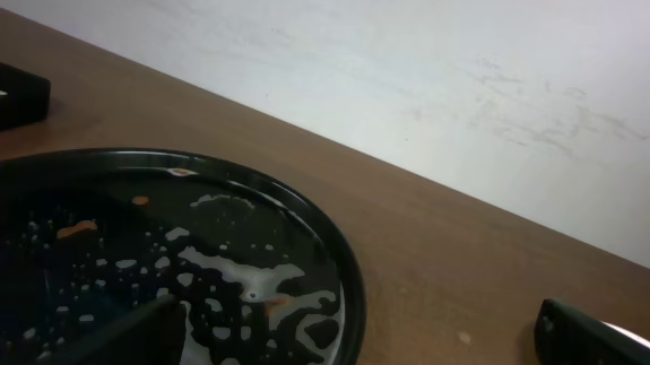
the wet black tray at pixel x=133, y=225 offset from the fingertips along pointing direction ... 9 inches
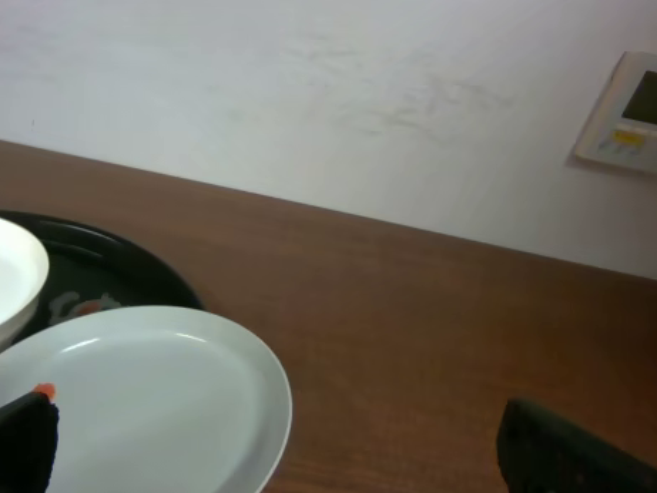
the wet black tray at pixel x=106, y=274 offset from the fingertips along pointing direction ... 11 inches
